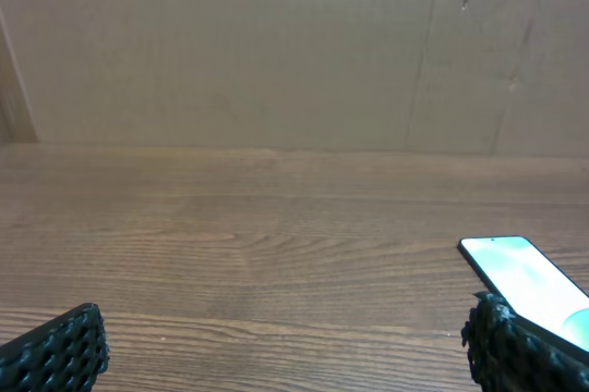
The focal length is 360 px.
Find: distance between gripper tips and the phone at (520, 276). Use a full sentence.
From the fingertips, the distance to the phone at (520, 276) comes to 33 centimeters.
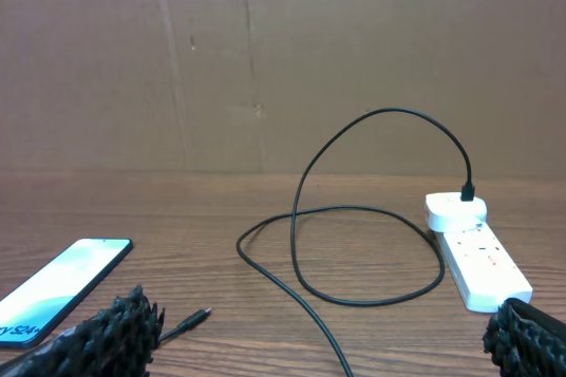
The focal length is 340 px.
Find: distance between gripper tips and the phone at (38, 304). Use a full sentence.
From the fingertips, the distance to the phone at (38, 304) comes to 39 centimeters.
